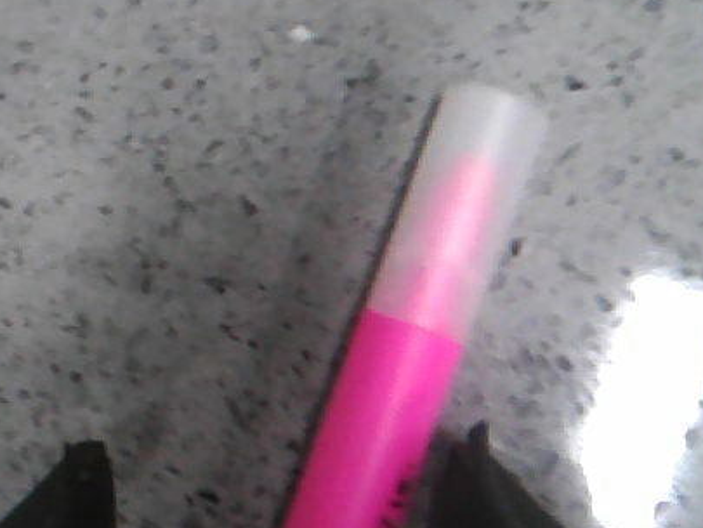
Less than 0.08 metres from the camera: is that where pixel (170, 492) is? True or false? false
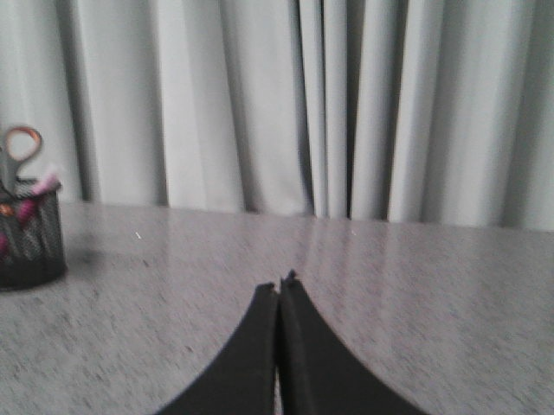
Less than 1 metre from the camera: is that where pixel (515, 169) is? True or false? true
